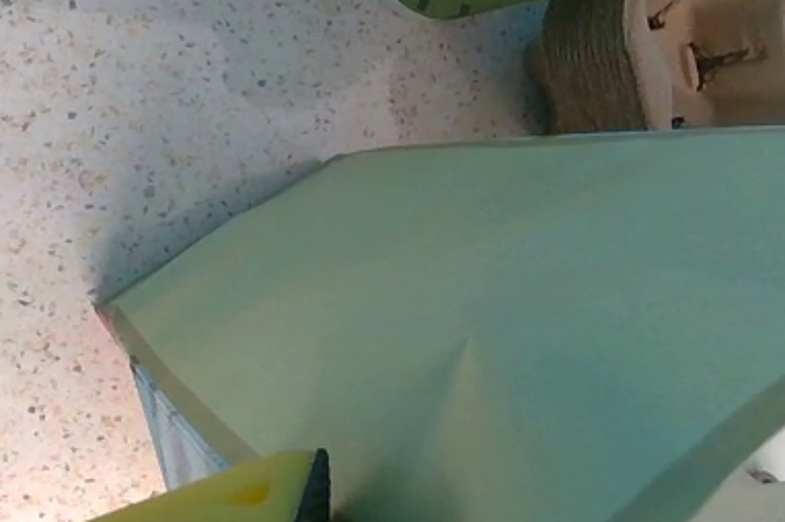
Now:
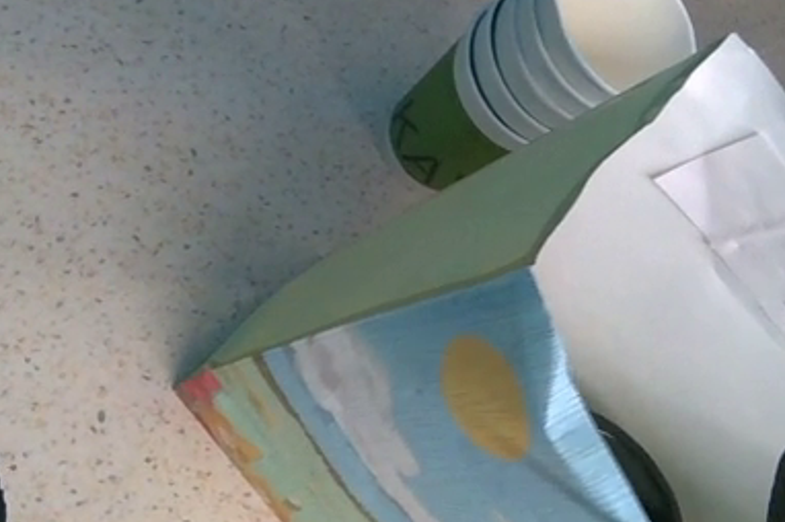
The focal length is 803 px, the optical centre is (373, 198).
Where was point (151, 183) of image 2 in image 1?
[11, 24]
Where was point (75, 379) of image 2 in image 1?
out of view
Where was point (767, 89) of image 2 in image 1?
out of view
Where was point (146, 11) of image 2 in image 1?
out of view
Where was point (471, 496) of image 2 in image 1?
out of view
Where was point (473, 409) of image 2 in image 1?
out of view
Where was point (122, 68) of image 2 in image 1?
out of view
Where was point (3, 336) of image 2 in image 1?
out of view
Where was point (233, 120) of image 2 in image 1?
out of view
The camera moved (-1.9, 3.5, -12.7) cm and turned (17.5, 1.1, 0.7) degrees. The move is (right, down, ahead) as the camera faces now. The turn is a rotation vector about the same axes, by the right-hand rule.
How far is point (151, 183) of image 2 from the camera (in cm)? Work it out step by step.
Match in image 1: (11, 24)
Lens distortion: small
With the camera's turn undone = (11, 24) rotated by (-17.5, -1.1, -0.7) degrees = (-2, 276)
Parallax in x = -2 - 151 = -153 px
Pixels from centre = -2 - 373 = -375 px
Depth = (focal length · move right - pixels from centre · move ahead) / parallax = (803 · (-1.9) - (-375) · (-12.7)) / (-153) = (-1525.7 - 4762.5) / (-153) = -6288.2 / (-153) = 41.1 cm
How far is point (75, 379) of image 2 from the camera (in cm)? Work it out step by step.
Match in image 1: out of view, so can't triangulate
Depth ≈ 36.4 cm
